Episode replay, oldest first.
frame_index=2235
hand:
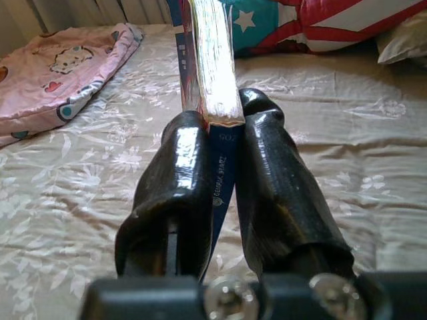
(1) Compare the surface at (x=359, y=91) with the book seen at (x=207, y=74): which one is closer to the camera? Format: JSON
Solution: {"value": "book seen at (x=207, y=74)"}
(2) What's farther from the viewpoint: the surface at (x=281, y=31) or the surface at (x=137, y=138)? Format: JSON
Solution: {"value": "surface at (x=281, y=31)"}
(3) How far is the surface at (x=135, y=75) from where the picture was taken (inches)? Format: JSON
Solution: {"value_in": 36}
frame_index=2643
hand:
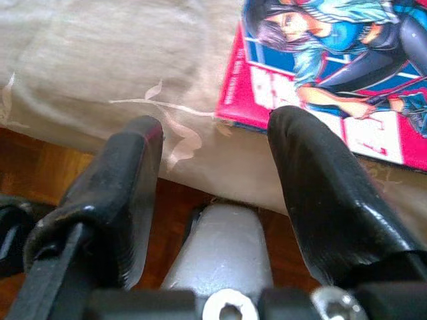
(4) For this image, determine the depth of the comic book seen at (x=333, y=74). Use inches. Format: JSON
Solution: {"value_in": 8}
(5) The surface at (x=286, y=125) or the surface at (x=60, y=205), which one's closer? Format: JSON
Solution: {"value": "surface at (x=60, y=205)"}
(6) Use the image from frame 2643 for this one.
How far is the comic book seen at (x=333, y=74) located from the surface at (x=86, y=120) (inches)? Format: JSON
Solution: {"value_in": 9}
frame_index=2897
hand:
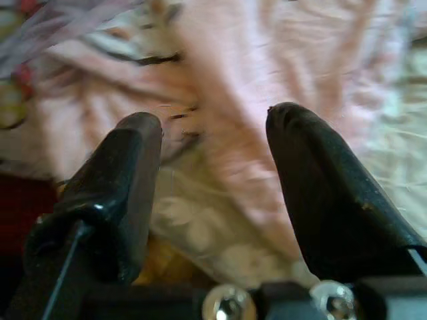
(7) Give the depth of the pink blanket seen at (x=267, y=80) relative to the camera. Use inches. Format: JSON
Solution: {"value_in": 10}
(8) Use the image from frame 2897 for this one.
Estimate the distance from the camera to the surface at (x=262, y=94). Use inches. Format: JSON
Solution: {"value_in": 10}
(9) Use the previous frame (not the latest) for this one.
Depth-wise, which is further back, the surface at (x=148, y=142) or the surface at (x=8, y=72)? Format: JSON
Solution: {"value": "surface at (x=8, y=72)"}
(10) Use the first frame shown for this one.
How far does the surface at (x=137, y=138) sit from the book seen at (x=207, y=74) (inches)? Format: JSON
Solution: {"value_in": 24}
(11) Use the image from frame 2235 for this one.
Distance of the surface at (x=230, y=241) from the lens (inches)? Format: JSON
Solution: {"value_in": 17}
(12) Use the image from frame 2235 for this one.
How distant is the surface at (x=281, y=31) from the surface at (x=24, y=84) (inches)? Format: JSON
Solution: {"value_in": 34}
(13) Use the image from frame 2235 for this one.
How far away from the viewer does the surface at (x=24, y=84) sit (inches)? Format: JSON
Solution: {"value_in": 36}
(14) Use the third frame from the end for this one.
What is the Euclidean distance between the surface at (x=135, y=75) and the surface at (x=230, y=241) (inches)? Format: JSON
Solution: {"value_in": 27}
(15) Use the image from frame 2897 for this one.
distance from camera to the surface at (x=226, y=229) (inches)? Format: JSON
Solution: {"value_in": 10}
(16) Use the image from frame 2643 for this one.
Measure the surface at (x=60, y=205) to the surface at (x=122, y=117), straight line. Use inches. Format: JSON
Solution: {"value_in": 8}
